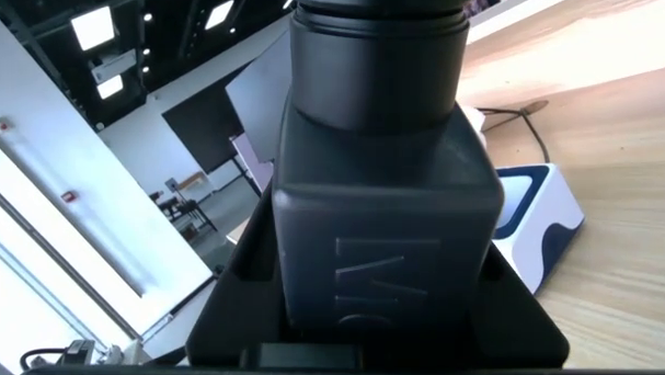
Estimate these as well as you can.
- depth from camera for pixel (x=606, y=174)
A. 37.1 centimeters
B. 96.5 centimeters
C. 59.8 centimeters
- A
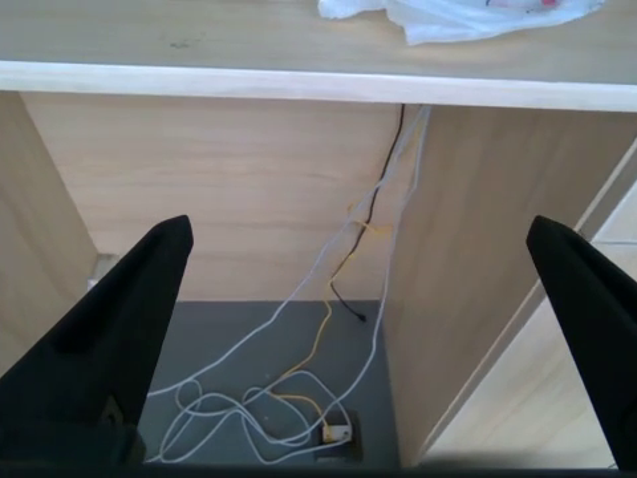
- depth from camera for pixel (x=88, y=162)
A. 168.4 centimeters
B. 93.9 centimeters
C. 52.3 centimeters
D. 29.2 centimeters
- B
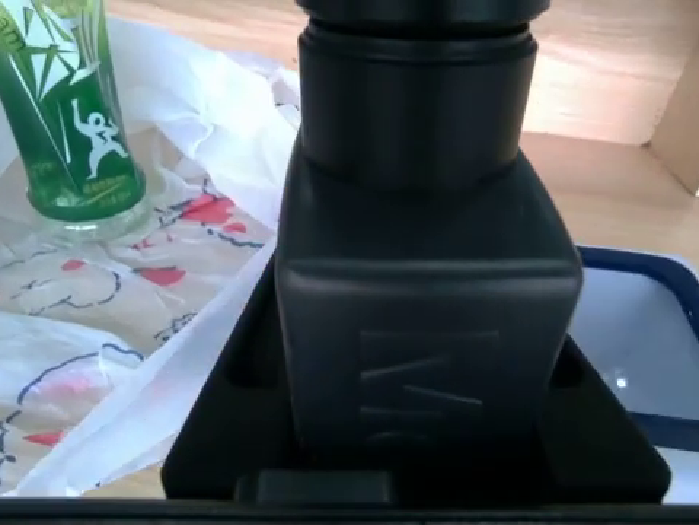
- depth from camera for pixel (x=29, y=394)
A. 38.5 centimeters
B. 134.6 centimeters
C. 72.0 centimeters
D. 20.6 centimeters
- D
